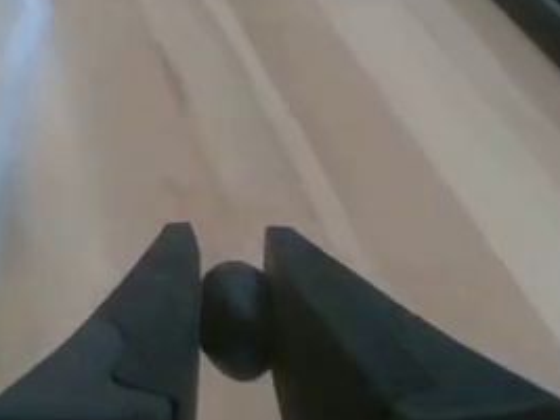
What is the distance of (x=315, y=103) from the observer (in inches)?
12.67

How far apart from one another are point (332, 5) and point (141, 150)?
0.474ft

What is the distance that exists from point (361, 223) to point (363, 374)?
21.8cm

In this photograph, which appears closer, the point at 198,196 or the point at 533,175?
the point at 198,196

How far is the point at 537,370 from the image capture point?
10.06 inches

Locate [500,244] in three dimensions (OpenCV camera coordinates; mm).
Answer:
(84, 13, 290)

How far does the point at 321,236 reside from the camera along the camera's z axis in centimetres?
27.5

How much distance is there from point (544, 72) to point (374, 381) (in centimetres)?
32.6

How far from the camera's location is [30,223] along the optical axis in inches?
9.84

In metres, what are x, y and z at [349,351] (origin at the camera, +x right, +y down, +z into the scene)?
(0.006, 0.014, 0.072)

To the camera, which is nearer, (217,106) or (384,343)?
(384,343)

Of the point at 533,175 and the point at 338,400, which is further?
the point at 533,175

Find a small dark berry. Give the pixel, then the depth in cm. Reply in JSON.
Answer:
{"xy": [233, 316], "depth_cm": 10.6}

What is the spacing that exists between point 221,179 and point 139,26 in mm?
101

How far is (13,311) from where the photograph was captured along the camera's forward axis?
0.735 feet

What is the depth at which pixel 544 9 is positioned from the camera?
368 millimetres

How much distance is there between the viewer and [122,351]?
6.6cm

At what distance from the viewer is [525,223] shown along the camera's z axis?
299 millimetres
